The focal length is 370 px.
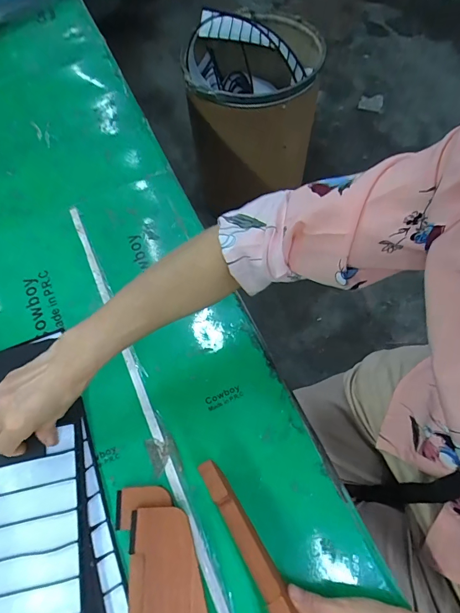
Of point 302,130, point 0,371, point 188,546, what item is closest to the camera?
point 188,546

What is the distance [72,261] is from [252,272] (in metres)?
0.314

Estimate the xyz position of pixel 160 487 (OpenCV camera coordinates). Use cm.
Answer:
(-7.2, 18.5, 37.3)

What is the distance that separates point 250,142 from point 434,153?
0.917 metres

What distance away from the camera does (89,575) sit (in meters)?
0.331

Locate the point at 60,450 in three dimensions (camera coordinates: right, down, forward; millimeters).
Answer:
(-178, 151, 382)

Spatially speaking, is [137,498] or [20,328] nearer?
[137,498]

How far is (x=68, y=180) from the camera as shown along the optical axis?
1.920 feet

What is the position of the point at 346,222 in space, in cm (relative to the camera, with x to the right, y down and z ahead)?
(7.7, -5.5, 25.2)

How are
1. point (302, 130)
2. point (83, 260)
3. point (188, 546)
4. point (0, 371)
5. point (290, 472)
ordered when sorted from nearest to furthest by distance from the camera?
point (188, 546), point (290, 472), point (0, 371), point (83, 260), point (302, 130)

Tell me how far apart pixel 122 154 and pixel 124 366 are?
353 mm

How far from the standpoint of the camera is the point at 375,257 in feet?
0.854

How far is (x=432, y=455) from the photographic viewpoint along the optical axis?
41.5cm

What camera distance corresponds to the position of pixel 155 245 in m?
0.518

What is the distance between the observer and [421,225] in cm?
22.8

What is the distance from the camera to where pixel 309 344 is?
1172 millimetres

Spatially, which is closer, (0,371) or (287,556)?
(287,556)

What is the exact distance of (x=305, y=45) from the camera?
1070 mm

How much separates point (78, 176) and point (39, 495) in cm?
45.1

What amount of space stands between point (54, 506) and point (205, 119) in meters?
1.000

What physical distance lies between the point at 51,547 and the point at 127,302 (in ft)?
0.791

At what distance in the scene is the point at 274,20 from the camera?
112.4 cm

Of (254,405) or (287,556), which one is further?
(254,405)
